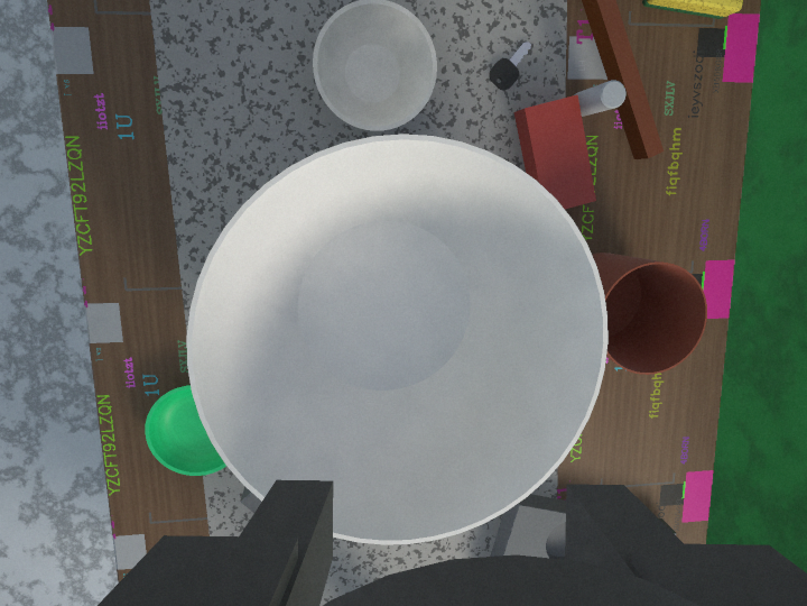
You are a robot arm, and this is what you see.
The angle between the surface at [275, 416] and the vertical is 23°.
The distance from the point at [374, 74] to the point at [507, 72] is 11cm.
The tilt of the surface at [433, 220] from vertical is 38°.
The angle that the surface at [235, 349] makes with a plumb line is 21°.
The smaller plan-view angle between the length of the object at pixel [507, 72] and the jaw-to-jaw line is 50°.
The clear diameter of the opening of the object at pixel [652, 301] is 8cm.
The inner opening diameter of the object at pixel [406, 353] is 25cm.
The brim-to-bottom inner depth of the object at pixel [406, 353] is 14cm.
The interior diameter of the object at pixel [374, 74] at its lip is 8cm.
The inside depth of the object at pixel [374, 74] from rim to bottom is 3cm.
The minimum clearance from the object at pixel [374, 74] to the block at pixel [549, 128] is 7cm.
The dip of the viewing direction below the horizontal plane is 77°.
